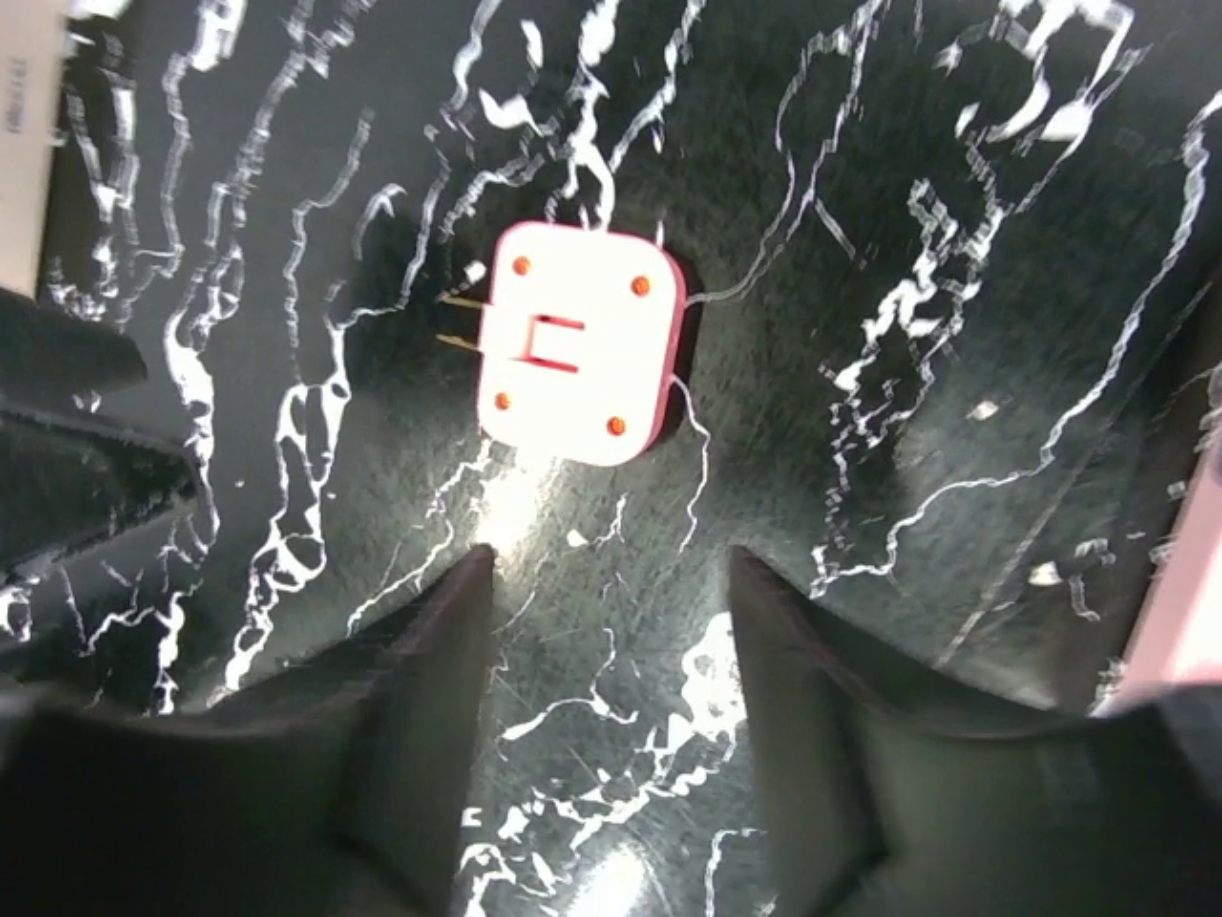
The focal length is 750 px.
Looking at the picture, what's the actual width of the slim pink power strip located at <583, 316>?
~2.3 in.
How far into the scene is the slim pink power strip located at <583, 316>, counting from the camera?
~8.4 in.
